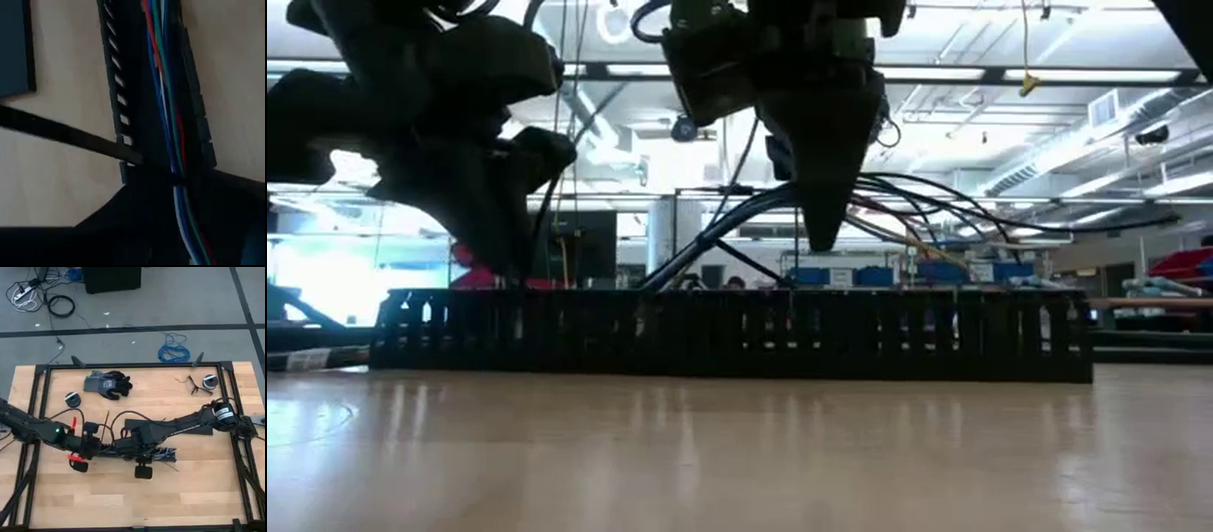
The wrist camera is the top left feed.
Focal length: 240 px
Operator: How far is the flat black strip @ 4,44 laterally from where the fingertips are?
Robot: 145 millimeters to the left
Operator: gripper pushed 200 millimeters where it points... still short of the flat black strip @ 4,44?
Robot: no
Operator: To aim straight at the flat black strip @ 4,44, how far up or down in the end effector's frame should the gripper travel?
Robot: 59 millimeters up
